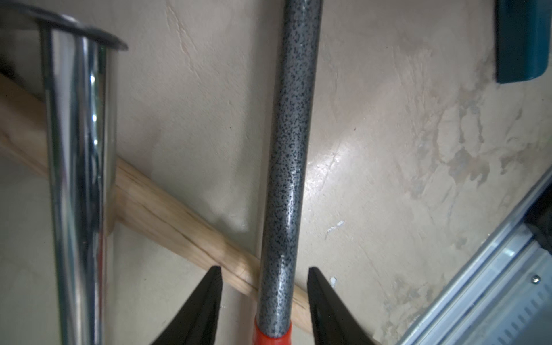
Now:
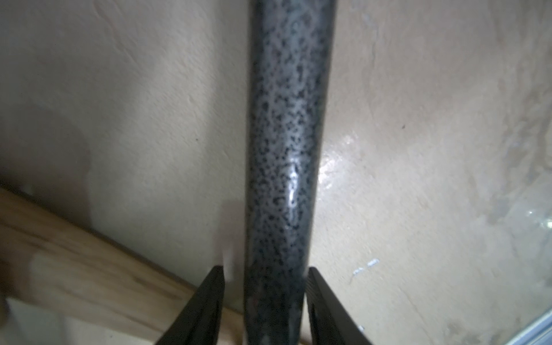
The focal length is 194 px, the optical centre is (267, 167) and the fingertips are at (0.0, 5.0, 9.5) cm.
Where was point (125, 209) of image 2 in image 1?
[176, 171]
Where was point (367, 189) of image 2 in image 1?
[335, 168]
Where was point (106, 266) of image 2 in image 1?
[167, 203]
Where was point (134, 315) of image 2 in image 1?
[187, 235]
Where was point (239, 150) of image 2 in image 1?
[256, 135]
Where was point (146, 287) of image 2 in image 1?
[194, 219]
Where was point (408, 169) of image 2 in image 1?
[359, 156]
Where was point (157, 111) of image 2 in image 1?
[208, 108]
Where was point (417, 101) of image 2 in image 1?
[361, 114]
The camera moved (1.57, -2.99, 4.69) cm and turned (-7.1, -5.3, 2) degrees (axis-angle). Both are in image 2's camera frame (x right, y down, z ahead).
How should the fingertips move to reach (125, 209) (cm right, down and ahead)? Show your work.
In image 1: (176, 171)
Lens distortion: small
Corrected for the turn = (176, 171) rotated by (7.1, 5.3, -2) degrees = (197, 150)
Parallax in x = 197 - 125 = 72 px
Pixels from centre = 197 - 267 = -70 px
Depth = (focal length * move right - pixels from centre * move ahead) / parallax = (194 * 1.57 - (-70) * 4.69) / 72 = (304.58 - (-328.3)) / 72 = 632.88 / 72 = 8.8 cm
Right of the camera = (x - centre x) * depth / focal length = (125 - 267) * 8.8 / 194 = -6.4 cm
Down from the camera = (y - centre y) * depth / focal length = (209 - 167) * 8.8 / 194 = 1.9 cm
From the fingertips = (right, down, depth) - fingertips = (-6.4, 1.9, 8.8) - (0.0, 5.0, 9.5) = (-6.4, -3.1, -0.7) cm
Between the fingers? no
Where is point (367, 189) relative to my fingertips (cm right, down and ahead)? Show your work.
In image 1: (335, 168)
Lens distortion: small
Corrected for the turn = (335, 168) rotated by (7.1, 5.3, -2) degrees = (356, 141)
Parallax in y = 141 - 189 = -48 px
Pixels from centre = 141 - 167 = -26 px
Depth = (focal length * move down - pixels from centre * move ahead) / parallax = (194 * (-2.99) - (-26) * 4.69) / (-48) = (-580.06 - (-121.94)) / (-48) = -458.12 / (-48) = 9.5 cm
Right of the camera = (x - centre x) * depth / focal length = (367 - 267) * 9.5 / 194 = 4.9 cm
Down from the camera = (y - centre y) * depth / focal length = (189 - 167) * 9.5 / 194 = 1.1 cm
From the fingertips = (right, down, depth) - fingertips = (4.9, 1.1, 9.5) - (0.0, 5.0, 9.5) = (4.9, -3.9, 0.0) cm
Between the fingers? no
